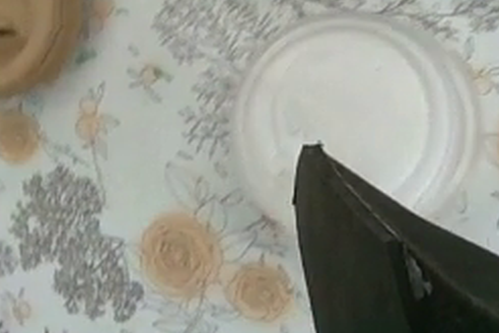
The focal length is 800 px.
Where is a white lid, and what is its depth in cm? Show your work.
Location: (368, 88)
Opposite edges: (234, 124), (477, 109)
Size in pixels = √((477 − 234)² + (124 − 109)²) = 243 px
True size ≈ 9.8 cm
Distance from the camera = focal length × true size ÷ size in pixels = 800 × 9.8 ÷ 243 = 32.3 cm
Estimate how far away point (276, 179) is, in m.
0.326
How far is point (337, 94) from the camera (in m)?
0.322
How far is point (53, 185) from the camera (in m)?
0.408
